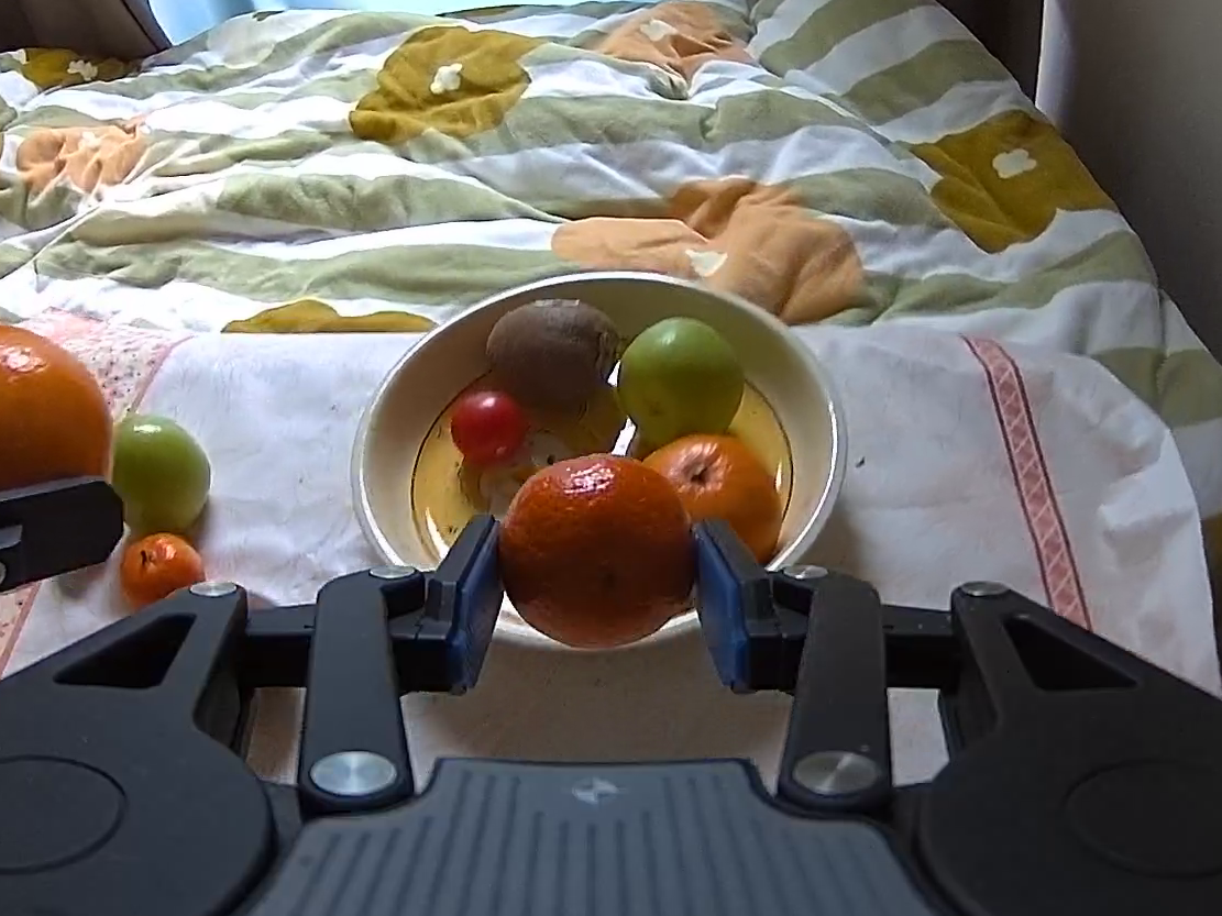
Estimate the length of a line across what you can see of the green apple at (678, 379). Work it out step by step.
True span ~ 5.3 cm
Edges: (616, 396), (741, 364)
Span in the image = sqrt((741 - 616)**2 + (396 - 364)**2) = 129 px
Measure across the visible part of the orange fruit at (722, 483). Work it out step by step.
True span ~ 5.2 cm
Edges: (684, 437), (776, 547)
Span in the image = sqrt((776 - 684)**2 + (547 - 437)**2) = 143 px
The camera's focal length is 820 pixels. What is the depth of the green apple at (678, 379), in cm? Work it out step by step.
Depth = focal length * true span / span in the image = 820 * 5.3 / 129 = 33.7 cm
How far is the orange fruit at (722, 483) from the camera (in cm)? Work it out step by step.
Depth = focal length * true span / span in the image = 820 * 5.2 / 143 = 29.8 cm
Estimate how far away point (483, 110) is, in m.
0.936
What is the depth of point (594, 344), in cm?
35.5
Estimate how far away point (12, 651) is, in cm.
29.0
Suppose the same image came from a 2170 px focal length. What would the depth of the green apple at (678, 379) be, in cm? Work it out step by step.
Depth = focal length * true span / span in the image = 2170 * 5.3 / 129 = 89.2 cm
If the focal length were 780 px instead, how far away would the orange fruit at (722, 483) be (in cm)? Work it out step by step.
Depth = focal length * true span / span in the image = 780 * 5.2 / 143 = 28.4 cm
